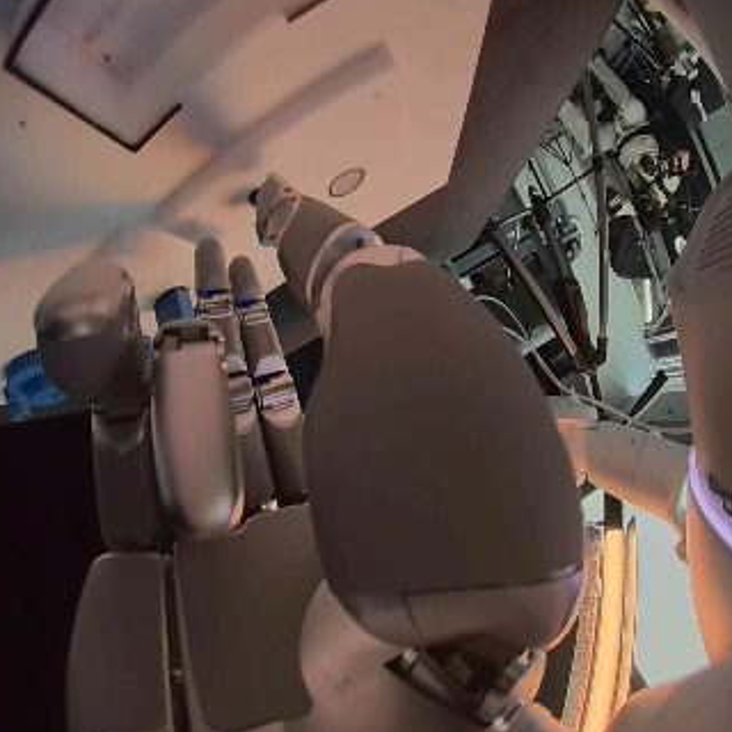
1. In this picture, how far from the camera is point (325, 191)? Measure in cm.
15.4 cm
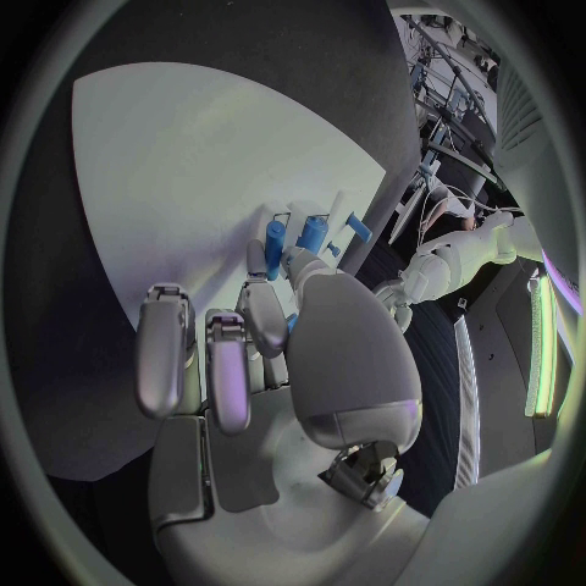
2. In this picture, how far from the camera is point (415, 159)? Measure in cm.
37.6 cm
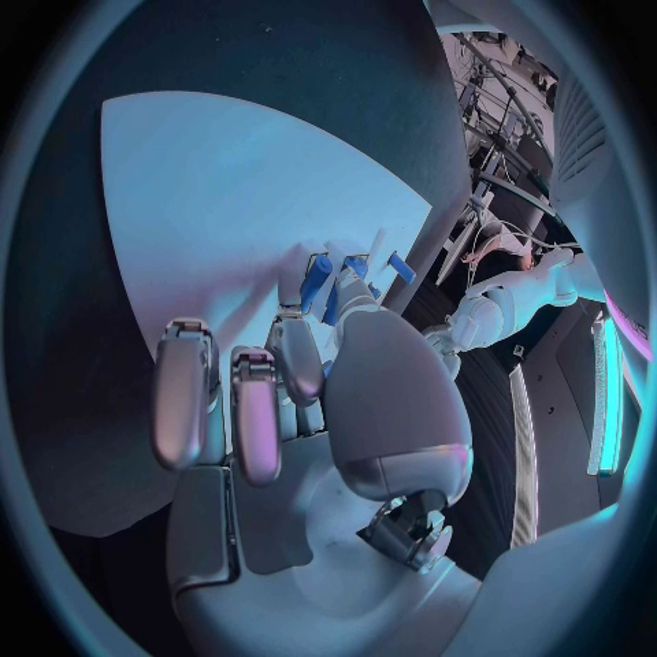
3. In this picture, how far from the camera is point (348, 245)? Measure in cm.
16.0 cm
